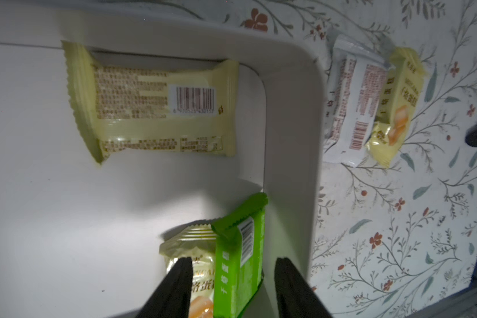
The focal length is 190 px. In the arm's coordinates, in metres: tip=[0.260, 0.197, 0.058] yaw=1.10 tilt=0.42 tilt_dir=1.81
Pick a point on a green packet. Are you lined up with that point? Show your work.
Green packet: pixel (237, 230)
Spot straight below the gripper: (228, 248)
Offset right in the image ≈ 0.006 m
Offset up in the image ≈ 0.009 m
Image right, in the arm's axes = (cos(yaw), sin(yaw)) = (cos(1.10), sin(1.10)) = (0.454, 0.891)
Image up, in the arm's axes = (-sin(yaw), cos(yaw)) = (-0.891, 0.454)
Move = offset right · image right + offset up · image up = 0.006 · (0.454, 0.891) + 0.009 · (-0.891, 0.454) = (-0.005, 0.009) m
Target = tip + move = (0.260, 0.197) + (-0.005, 0.009) = (0.255, 0.206) m
Distance to move = √((-0.005)² + 0.009²) = 0.010 m
Lined up (within 0.02 m)? 0.010 < 0.02, so yes
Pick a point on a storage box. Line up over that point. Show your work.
Storage box: pixel (71, 239)
Spot straight below the gripper: (228, 248)
Offset right in the image ≈ -0.085 m
Offset up in the image ≈ 0.003 m
Image right, in the arm's axes = (cos(yaw), sin(yaw)) = (cos(1.10), sin(1.10)) = (0.454, 0.891)
Image up, in the arm's axes = (-sin(yaw), cos(yaw)) = (-0.891, 0.454)
Move = offset right · image right + offset up · image up = -0.085 · (0.454, 0.891) + 0.003 · (-0.891, 0.454) = (-0.041, -0.074) m
Target = tip + move = (0.260, 0.197) + (-0.041, -0.074) = (0.219, 0.123) m
Distance to move = √((-0.041)² + (-0.074)²) = 0.085 m
Lined up before moving (within 0.02 m)? 0.085 ≥ 0.02, so no
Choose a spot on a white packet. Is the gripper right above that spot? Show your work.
White packet: pixel (358, 73)
Spot straight below the gripper: (228, 248)
Offset right in the image ≈ 0.104 m
Offset up in the image ≈ 0.099 m
Image right, in the arm's axes = (cos(yaw), sin(yaw)) = (cos(1.10), sin(1.10)) = (0.454, 0.891)
Image up, in the arm's axes = (-sin(yaw), cos(yaw)) = (-0.891, 0.454)
Move = offset right · image right + offset up · image up = 0.104 · (0.454, 0.891) + 0.099 · (-0.891, 0.454) = (-0.041, 0.138) m
Target = tip + move = (0.260, 0.197) + (-0.041, 0.138) = (0.219, 0.335) m
Distance to move = √((-0.041)² + 0.138²) = 0.144 m
Lined up (within 0.02 m)? 0.144 ≥ 0.02, so no
